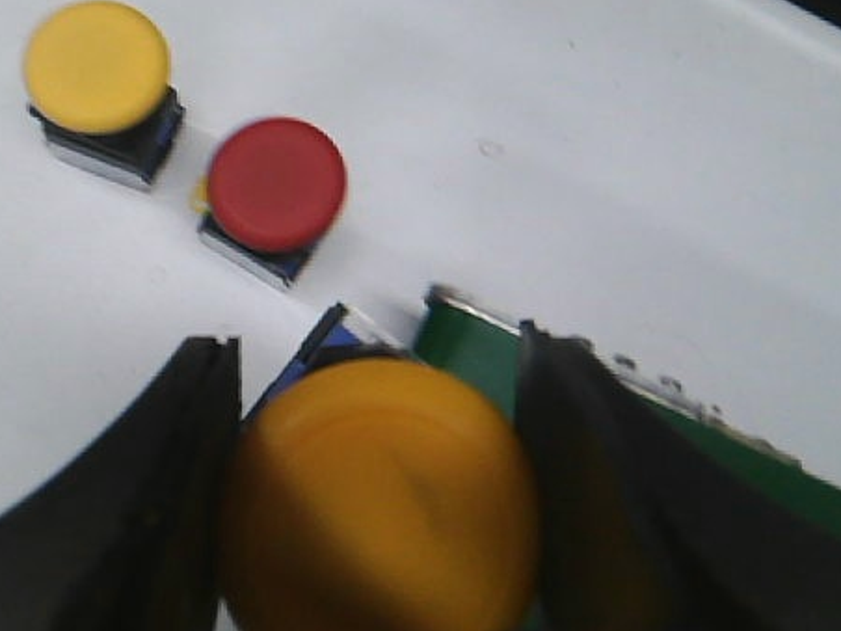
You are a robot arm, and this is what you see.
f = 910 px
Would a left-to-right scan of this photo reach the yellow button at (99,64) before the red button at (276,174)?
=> yes
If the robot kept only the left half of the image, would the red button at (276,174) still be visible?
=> yes
